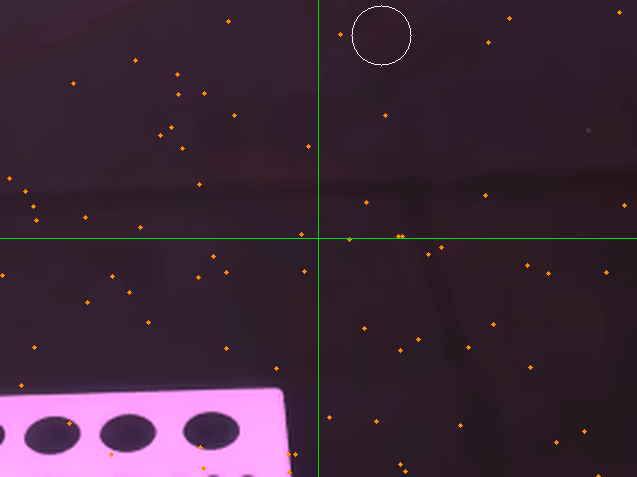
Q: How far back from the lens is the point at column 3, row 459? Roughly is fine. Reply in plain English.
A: About 54 cm from the camera.
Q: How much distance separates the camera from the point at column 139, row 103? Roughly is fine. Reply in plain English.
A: 88 cm.
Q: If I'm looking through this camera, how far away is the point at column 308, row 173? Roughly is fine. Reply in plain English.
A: Looks like 83 cm.
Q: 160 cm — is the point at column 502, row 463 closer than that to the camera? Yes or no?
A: Yes
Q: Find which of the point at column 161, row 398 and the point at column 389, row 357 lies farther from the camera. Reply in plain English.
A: That would be the point at column 389, row 357.
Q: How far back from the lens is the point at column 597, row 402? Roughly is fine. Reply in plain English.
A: About 70 cm from the camera.
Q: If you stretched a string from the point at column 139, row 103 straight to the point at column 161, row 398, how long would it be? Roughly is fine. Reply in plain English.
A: 35 cm or so.
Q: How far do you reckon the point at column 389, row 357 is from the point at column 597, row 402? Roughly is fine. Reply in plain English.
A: About 10 cm.
